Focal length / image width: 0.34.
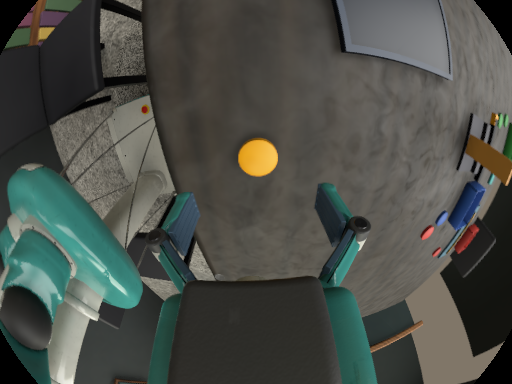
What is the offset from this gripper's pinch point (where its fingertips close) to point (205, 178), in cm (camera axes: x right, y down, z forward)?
(-5.8, -2.2, 6.0)

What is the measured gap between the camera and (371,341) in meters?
1.03

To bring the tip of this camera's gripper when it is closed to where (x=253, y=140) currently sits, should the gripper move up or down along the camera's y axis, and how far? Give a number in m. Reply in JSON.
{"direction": "up", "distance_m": 0.056}

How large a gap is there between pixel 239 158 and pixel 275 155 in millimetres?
36

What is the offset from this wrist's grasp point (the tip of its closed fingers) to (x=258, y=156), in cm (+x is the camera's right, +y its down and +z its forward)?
(0.3, -4.1, 3.4)

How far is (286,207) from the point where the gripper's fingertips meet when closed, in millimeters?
96

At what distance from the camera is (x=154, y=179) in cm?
74.0

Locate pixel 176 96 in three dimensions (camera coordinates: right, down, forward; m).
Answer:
(-0.078, -0.094, 0.142)

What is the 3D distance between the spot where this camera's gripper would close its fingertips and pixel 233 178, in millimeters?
69

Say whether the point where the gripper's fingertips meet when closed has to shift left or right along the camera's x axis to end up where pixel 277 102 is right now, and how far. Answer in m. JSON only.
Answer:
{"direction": "right", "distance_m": 0.020}

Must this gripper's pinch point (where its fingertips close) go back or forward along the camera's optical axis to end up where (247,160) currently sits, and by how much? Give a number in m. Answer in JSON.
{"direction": "forward", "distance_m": 0.037}

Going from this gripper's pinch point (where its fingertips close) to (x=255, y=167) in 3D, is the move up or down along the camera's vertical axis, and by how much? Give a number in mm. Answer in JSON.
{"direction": "up", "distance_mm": 31}

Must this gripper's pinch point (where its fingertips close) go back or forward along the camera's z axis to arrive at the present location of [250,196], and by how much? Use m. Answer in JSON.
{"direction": "forward", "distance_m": 0.075}

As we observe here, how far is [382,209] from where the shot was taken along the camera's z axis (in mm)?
231

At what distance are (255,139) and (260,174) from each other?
38mm

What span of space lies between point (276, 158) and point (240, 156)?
0.04 metres

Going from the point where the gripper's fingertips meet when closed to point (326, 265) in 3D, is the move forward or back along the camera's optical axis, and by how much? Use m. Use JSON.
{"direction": "back", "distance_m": 0.065}

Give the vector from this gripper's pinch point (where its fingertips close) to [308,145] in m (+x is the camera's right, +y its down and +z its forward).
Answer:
(0.056, -0.055, 0.039)

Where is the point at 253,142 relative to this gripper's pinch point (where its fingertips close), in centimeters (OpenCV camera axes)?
(-0.2, -5.4, 2.8)

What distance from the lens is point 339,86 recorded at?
138 mm
